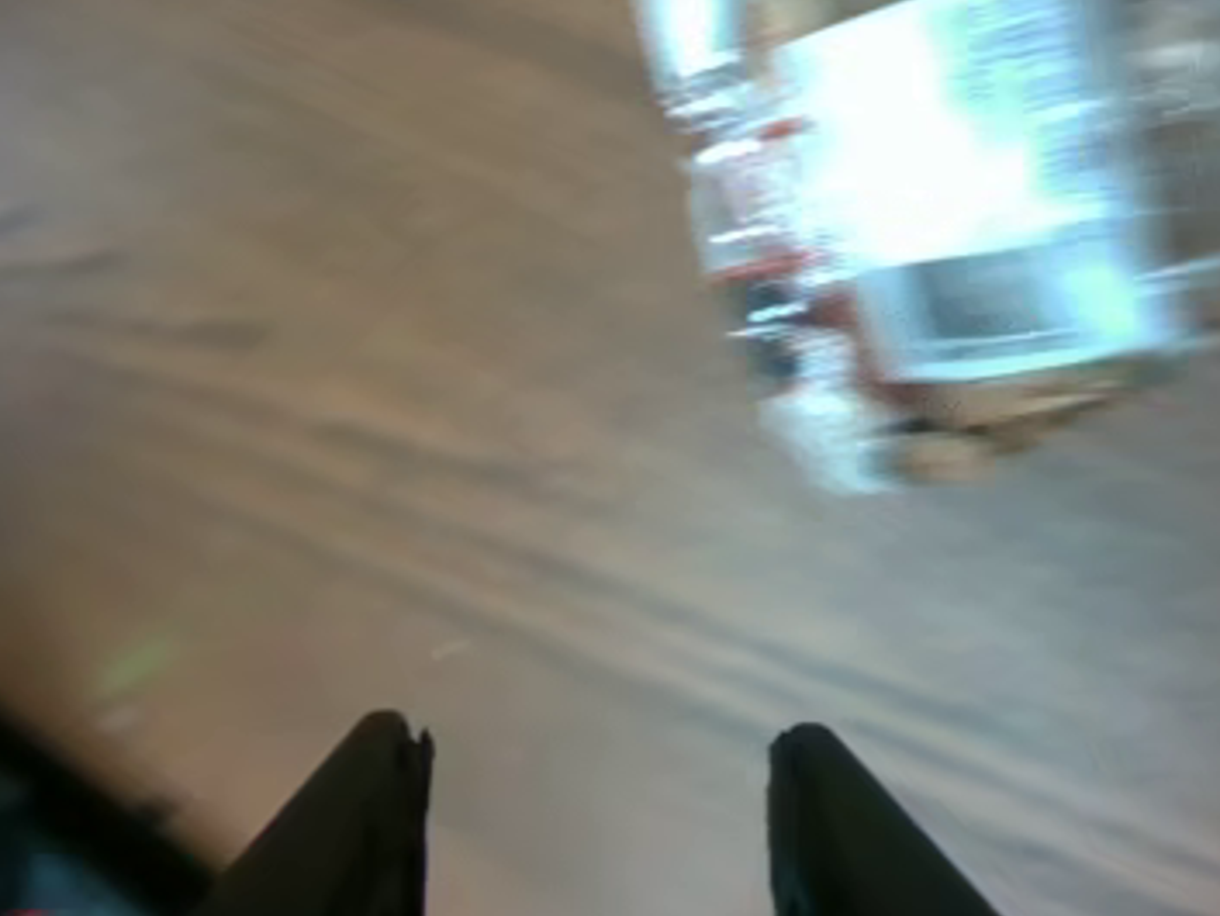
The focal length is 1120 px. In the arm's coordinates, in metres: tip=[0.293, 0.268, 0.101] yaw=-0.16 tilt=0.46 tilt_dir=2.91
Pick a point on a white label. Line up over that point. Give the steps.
White label: pixel (969, 167)
Going straight down, the gripper lands at: (881, 406)
Offset right in the image ≈ 0.010 m
Offset up in the image ≈ 0.038 m
Image right, in the arm's axes = (cos(yaw), sin(yaw)) = (cos(-0.16), sin(-0.16)) = (0.987, -0.159)
Image up, in the arm's axes = (-sin(yaw), cos(yaw)) = (0.159, 0.987)
Move = offset right × image right + offset up × image up = 0.010 × (0.987, -0.159) + 0.038 × (0.159, 0.987) = (0.016, 0.036) m
Goal = tip + move = (0.293, 0.268) + (0.016, 0.036) = (0.309, 0.304) m
Distance to move = √(0.016² + 0.036²) = 0.039 m
Already lined up (within 0.02 m)? 0.039 ≥ 0.02, so no
